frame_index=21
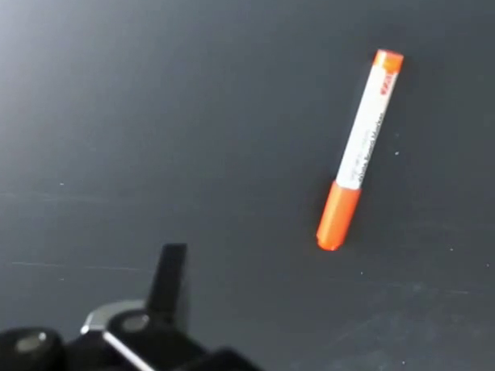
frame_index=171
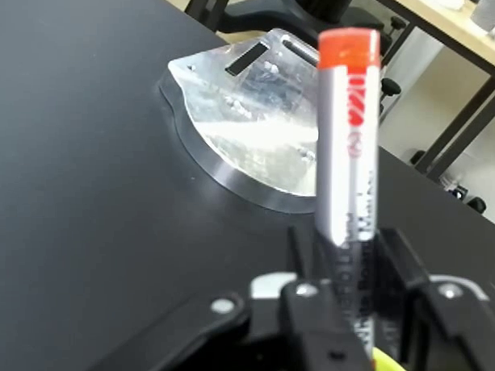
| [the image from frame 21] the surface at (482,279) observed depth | 43 centimetres |
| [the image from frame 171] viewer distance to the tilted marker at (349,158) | 16 centimetres |
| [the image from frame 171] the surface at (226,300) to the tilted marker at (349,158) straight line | 6 centimetres |
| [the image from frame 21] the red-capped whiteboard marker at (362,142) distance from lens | 39 centimetres |
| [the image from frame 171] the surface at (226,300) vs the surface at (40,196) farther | The surface at (40,196) |
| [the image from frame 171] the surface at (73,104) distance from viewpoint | 40 centimetres |
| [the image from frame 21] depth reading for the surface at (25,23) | 39 centimetres |
